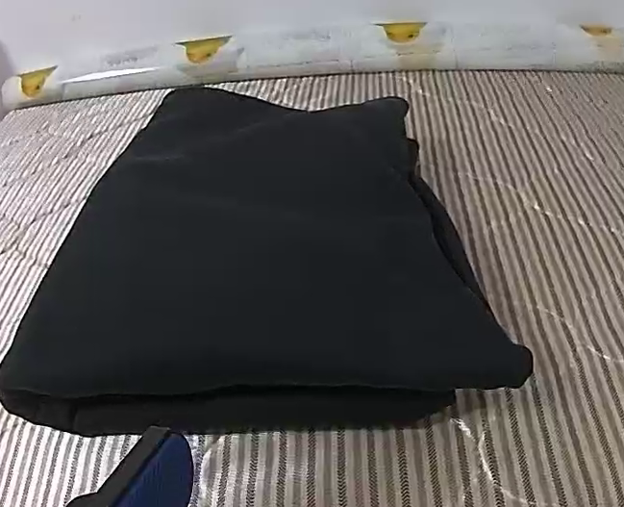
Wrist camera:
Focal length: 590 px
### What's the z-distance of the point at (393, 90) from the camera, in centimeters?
About 64.9 centimeters.

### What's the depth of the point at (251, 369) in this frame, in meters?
About 0.286 meters.

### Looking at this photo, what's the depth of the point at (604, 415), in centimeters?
About 30.2 centimeters.

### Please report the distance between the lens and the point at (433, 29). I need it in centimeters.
About 69.1 centimeters.

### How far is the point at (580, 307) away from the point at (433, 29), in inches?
About 17.9 inches.

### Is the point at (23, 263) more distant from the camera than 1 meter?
No.

